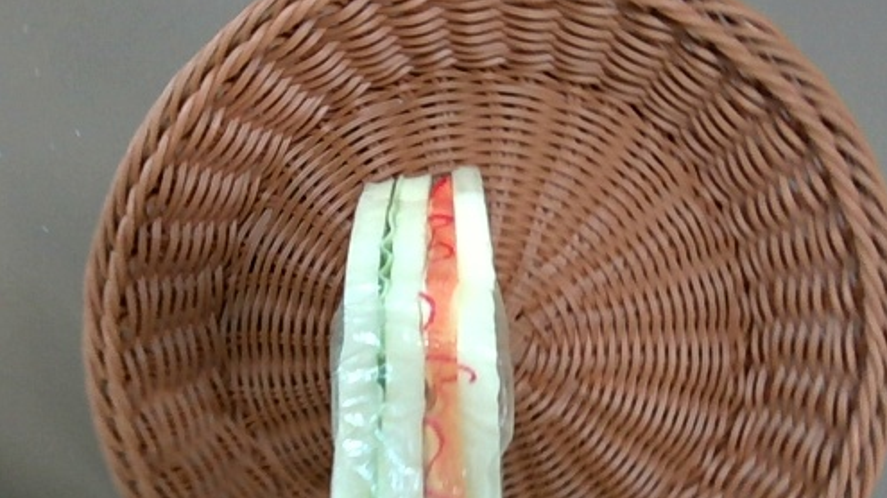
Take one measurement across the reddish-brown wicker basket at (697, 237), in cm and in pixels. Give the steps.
Actual span ≈ 29.0 cm
Edge pixels: (116, 473), (872, 160)
Span in the image = √((872 - 116)² + (473 - 160)²) = 818 px
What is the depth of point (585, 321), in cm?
29.1
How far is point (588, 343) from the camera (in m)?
0.29
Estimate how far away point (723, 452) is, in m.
0.29
